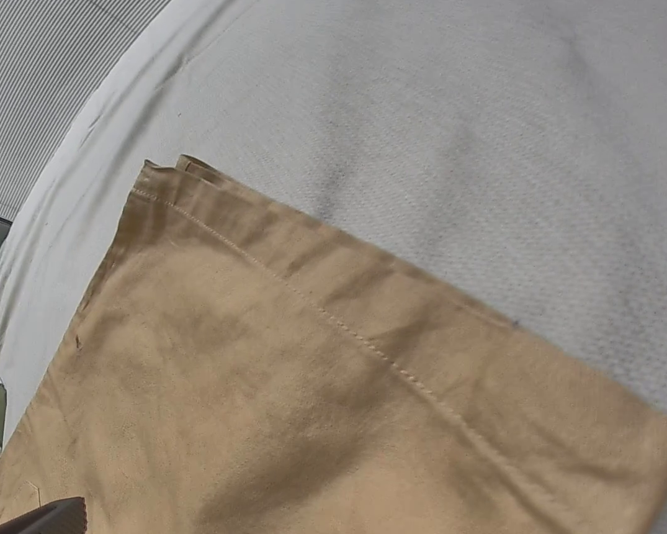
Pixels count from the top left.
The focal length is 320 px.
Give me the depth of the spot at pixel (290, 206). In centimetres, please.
It's about 14 centimetres away.
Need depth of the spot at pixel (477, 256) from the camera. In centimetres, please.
Roughly 10 centimetres from the viewpoint.
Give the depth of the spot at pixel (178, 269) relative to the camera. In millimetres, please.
It's about 151 millimetres away.
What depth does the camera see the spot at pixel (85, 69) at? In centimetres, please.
Close to 74 centimetres.
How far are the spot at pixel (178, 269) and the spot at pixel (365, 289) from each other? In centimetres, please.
Close to 10 centimetres.
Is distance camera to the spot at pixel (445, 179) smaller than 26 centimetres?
yes
